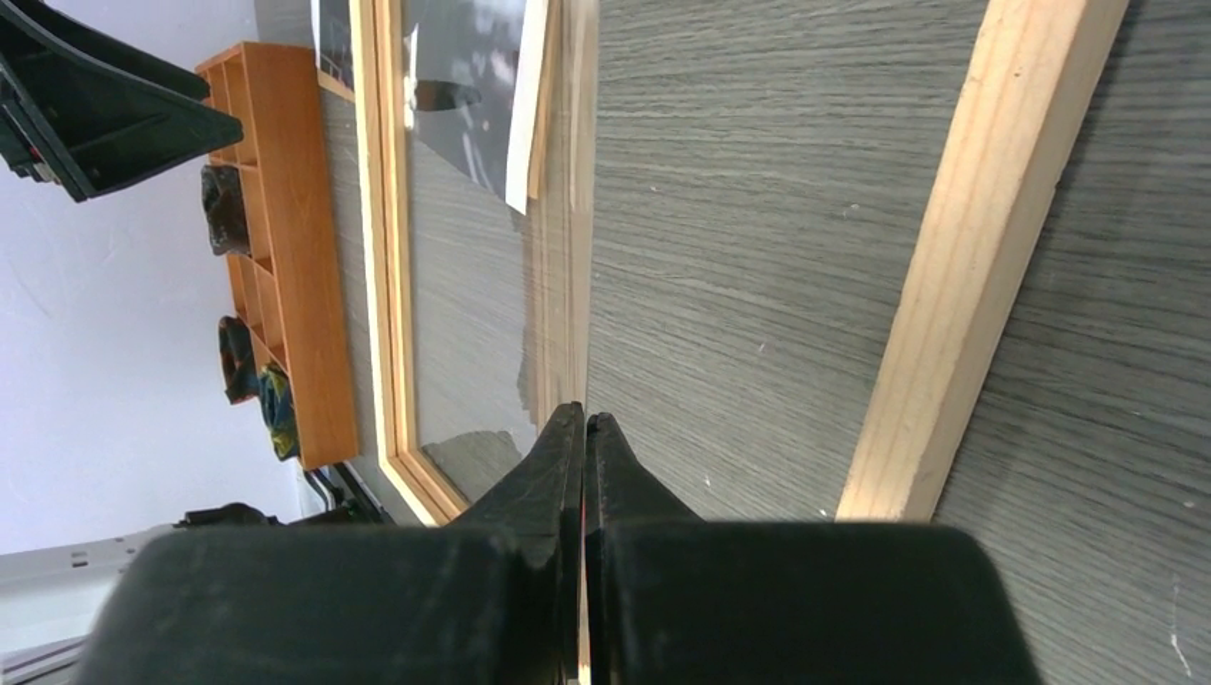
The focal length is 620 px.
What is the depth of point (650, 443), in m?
0.234
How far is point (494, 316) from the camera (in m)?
0.313
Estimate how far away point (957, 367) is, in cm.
12.7
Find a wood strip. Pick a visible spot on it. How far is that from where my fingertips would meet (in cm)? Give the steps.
Where the fingertips would meet: at (585, 425), depth ≈ 14.9 cm
Wood strip: at (1044, 39), depth ≈ 10.5 cm
Forward = object depth − fingertip depth = 10.5 − 14.9 = -4.4 cm
Right of the fingertips ≈ 7.9 cm
Down from the fingertips ≈ -7.1 cm
Distance = √(forward² + right² + down²) = √((-4.4)² + 7.9² + (-7.1)²) = 11.5 cm
